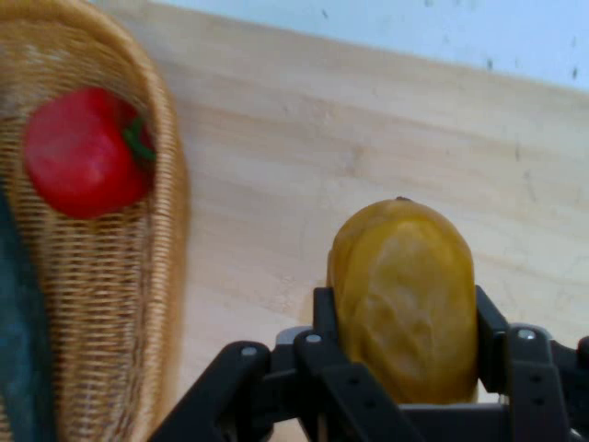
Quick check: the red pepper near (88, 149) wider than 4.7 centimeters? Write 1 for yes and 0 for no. 1
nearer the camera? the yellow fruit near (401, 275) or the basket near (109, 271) The yellow fruit
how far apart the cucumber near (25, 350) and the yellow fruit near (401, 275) Approximately 24.5 centimeters
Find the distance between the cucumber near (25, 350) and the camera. Approximately 31.1 centimeters
